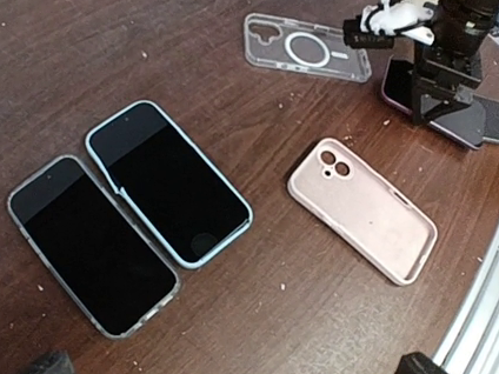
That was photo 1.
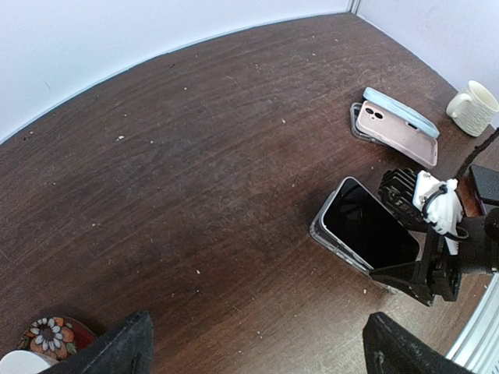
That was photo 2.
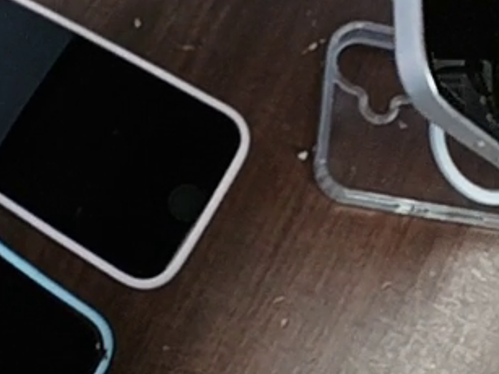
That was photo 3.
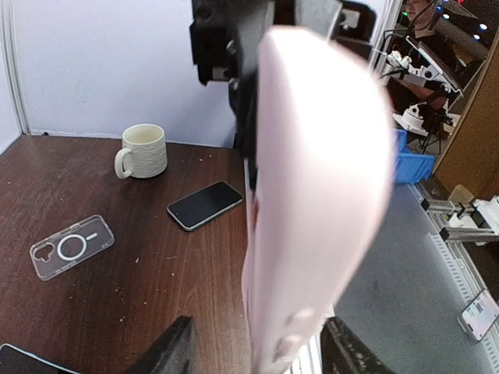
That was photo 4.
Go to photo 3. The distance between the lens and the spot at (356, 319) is 0.199 metres.
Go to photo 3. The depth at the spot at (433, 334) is 0.199 metres.
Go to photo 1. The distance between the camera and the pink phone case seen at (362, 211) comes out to 0.364 metres.
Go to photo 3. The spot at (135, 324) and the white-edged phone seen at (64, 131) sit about 0.077 metres from each other.
